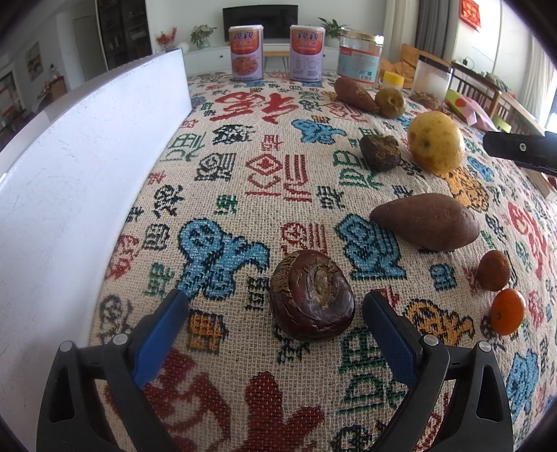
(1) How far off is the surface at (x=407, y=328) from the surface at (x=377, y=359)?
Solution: Around 3.7 cm.
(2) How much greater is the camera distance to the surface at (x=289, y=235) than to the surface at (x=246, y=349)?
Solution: Around 4.3 cm.
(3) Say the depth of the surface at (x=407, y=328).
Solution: Around 7.0 cm.
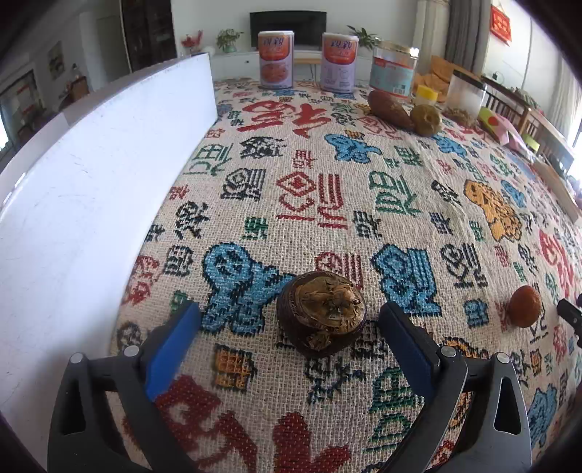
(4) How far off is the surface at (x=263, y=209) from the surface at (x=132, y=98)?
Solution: Around 12.6 cm.
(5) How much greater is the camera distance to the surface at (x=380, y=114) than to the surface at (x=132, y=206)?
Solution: Around 14.1 cm.
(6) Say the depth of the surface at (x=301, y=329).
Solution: Around 9.1 cm.
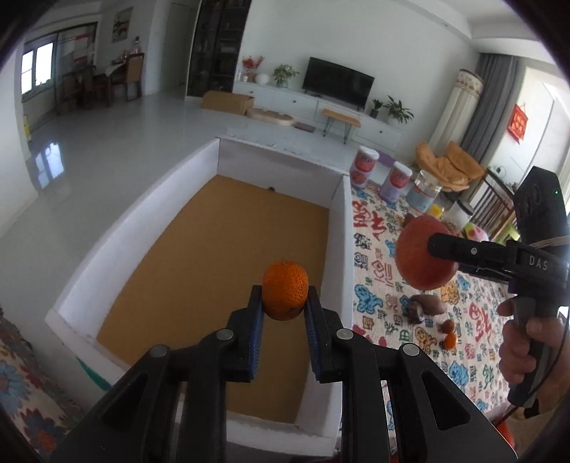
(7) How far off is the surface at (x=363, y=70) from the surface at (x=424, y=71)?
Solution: Around 88.2 cm.
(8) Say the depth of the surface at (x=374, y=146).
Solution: Around 262.7 cm.
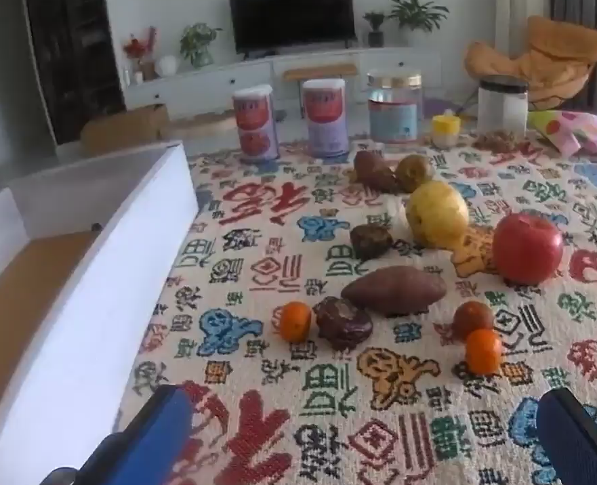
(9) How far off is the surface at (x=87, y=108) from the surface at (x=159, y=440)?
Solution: Around 366.4 cm.
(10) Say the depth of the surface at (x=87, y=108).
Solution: Around 307.7 cm.
